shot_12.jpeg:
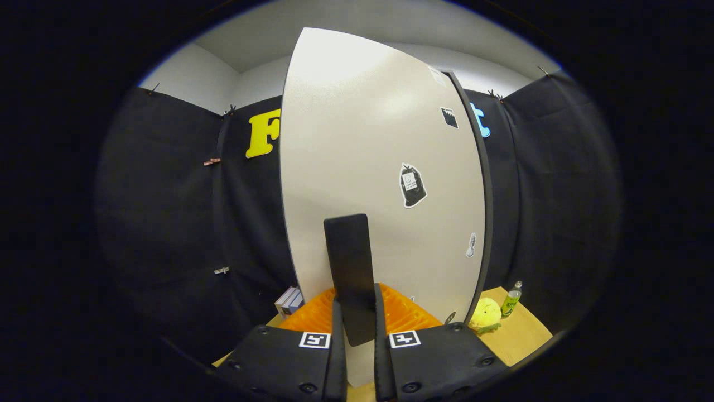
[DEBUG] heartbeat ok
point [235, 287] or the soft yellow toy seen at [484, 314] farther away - point [235, 287]
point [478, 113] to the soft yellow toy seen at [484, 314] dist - 120.1 cm
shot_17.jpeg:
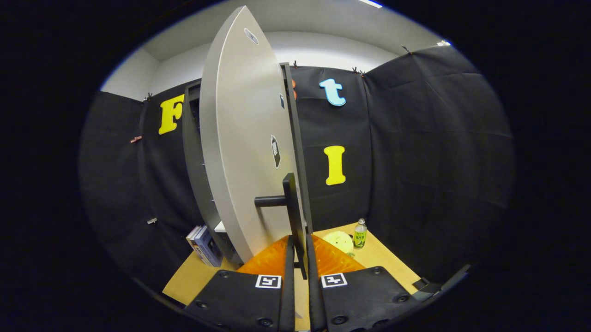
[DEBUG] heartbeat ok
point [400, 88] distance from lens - 68.3 cm
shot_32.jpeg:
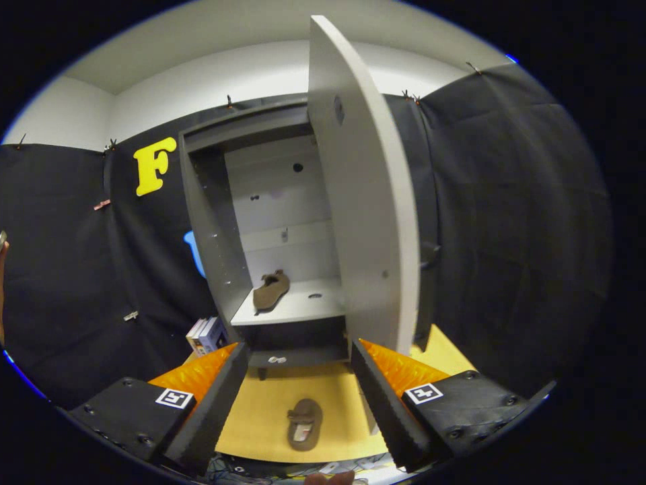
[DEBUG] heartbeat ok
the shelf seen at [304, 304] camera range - 62.5 cm
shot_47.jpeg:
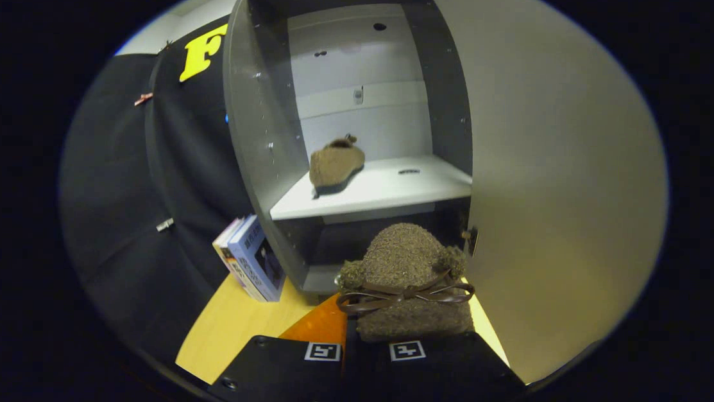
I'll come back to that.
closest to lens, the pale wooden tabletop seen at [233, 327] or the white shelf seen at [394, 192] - the white shelf
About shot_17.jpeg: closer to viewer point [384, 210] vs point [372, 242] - point [372, 242]
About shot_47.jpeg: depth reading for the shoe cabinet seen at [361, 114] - 50.3 cm
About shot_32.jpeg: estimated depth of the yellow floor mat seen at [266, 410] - 48.0 cm
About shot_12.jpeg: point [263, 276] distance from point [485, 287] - 135.4 cm
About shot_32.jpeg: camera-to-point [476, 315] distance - 90.4 cm
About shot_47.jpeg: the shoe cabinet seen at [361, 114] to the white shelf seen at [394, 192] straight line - 30.5 cm
